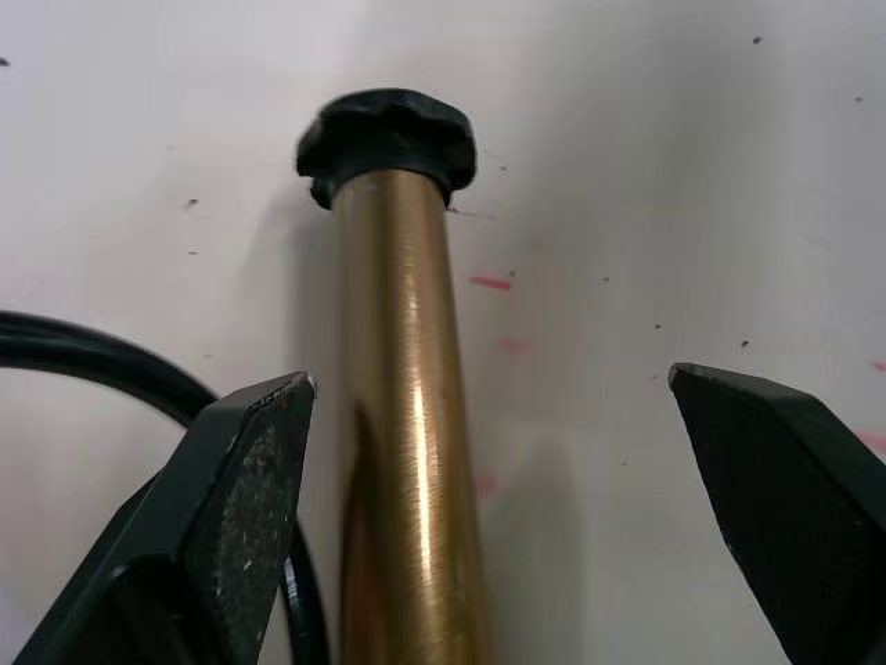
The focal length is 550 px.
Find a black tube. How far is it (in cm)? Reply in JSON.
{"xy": [65, 345], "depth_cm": 10.8}
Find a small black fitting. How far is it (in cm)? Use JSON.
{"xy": [389, 128], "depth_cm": 13.6}
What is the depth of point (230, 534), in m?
0.07
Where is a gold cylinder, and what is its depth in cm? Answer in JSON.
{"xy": [413, 588], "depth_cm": 9.9}
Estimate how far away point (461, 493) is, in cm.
11.0
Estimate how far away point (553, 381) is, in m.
0.14
